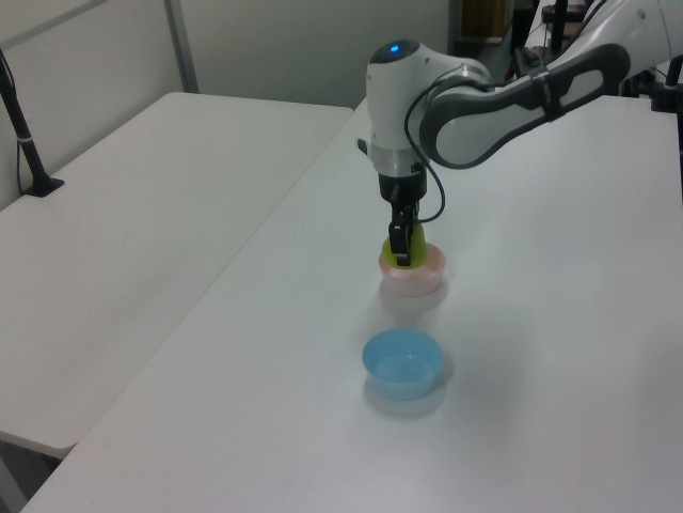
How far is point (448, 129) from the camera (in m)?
0.80
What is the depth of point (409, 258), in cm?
105.2
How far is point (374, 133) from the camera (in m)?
0.93
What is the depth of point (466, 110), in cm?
79.1
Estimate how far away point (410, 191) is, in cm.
97.3
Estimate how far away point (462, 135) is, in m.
0.80
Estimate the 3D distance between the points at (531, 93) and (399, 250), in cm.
33.4
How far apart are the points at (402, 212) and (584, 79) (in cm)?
33.0
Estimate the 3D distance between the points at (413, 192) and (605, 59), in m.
0.33
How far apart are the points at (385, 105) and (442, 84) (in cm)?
8.0
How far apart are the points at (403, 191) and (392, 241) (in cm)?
7.9
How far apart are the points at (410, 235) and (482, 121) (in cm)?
27.6
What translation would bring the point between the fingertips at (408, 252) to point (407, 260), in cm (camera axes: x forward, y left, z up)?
-4.1, 0.6, -1.2
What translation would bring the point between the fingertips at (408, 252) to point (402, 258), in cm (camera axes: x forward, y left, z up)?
-4.8, 1.4, -0.9
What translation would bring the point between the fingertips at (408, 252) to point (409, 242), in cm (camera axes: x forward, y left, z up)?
-6.6, 0.5, 1.6
